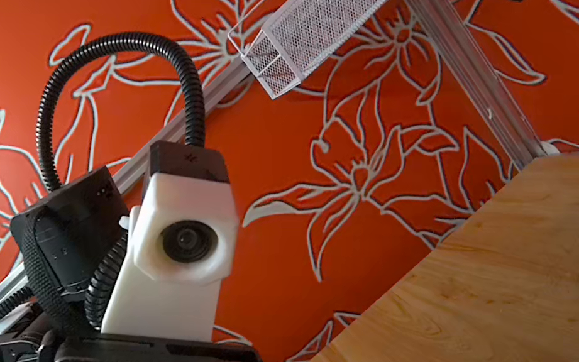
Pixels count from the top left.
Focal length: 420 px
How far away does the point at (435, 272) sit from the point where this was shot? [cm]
I'd estimate 72.0 cm.
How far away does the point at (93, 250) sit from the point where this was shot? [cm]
I'd estimate 21.8 cm.
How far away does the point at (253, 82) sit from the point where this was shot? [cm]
I'd estimate 74.2 cm.
